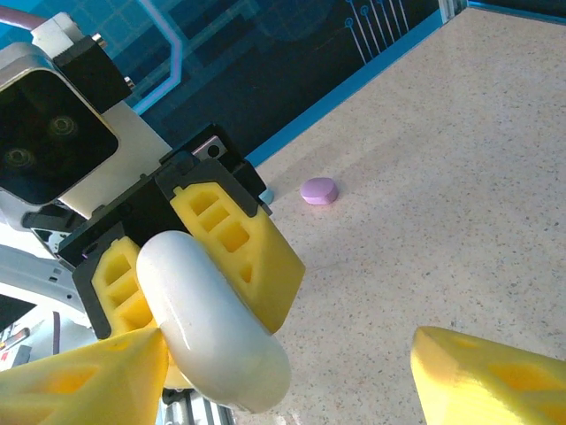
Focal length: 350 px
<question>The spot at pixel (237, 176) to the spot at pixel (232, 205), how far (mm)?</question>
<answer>36 millimeters.</answer>
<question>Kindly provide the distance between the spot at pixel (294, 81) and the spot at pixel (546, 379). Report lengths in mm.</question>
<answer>713 millimeters.</answer>
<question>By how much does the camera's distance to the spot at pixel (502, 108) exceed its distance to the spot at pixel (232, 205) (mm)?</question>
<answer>362 millimeters.</answer>
